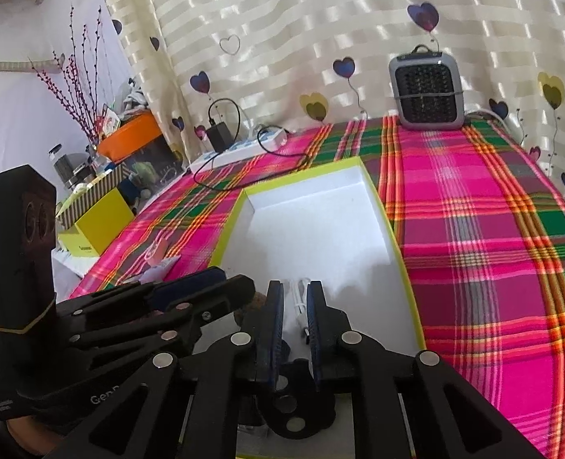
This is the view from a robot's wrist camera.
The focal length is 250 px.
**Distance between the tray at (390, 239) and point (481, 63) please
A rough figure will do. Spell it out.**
Four hundred thirty-seven millimetres.

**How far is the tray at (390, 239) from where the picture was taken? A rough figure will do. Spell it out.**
One hundred seventy-two millimetres.

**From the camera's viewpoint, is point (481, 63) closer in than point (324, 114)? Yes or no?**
Yes.

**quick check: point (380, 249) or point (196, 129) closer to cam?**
Point (380, 249).

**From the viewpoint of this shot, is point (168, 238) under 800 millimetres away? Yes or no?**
Yes.

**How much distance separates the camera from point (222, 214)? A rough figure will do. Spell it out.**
Three hundred sixty-two millimetres.

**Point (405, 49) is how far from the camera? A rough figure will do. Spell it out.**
Three hundred forty-eight millimetres.

